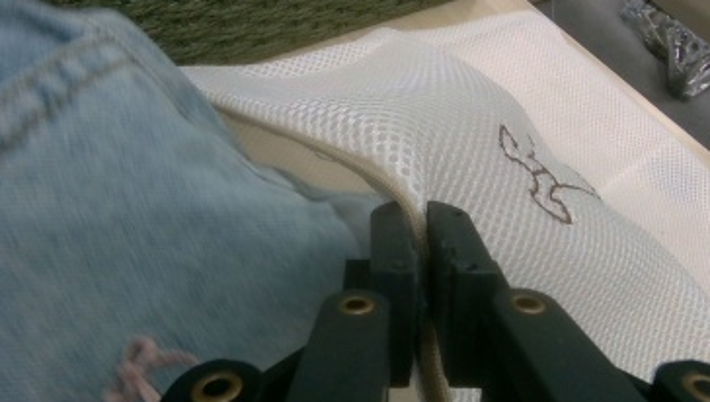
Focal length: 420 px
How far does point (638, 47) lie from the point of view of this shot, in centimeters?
Approximately 191.4 cm
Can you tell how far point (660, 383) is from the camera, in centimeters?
Approximately 5.5 cm
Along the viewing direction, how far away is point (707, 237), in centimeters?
Approximately 30.9 cm
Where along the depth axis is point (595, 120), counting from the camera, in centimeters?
Approximately 35.4 cm
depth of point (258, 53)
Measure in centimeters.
Approximately 31.3 cm
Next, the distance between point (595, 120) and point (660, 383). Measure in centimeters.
Approximately 35.4 cm
